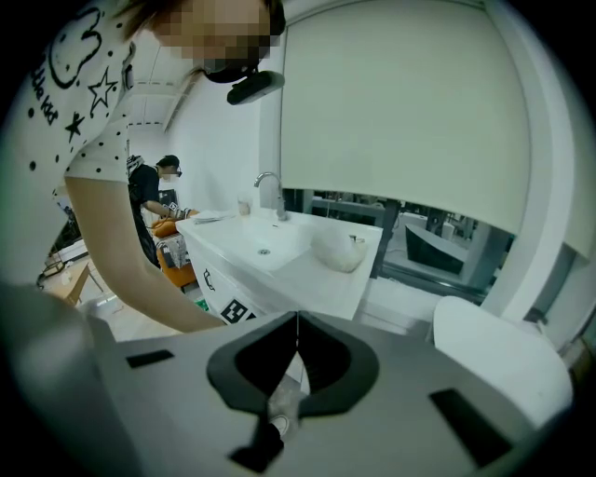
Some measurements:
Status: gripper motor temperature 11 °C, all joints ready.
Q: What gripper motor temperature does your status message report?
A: 11 °C
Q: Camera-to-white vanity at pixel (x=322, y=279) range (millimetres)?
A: 317 millimetres
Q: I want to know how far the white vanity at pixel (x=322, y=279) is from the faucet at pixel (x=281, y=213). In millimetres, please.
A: 486 millimetres
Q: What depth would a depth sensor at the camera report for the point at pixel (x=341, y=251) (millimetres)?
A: 356 millimetres
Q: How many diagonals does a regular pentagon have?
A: A regular pentagon has five diagonals.
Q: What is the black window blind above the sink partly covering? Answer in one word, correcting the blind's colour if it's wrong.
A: Pale
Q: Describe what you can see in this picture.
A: A wide-angle view past dark gripper jaws shows a white sink with a metal faucet beside a window with a pale blind, a person leaning in at the left, and another person in dark clothes working in the background.
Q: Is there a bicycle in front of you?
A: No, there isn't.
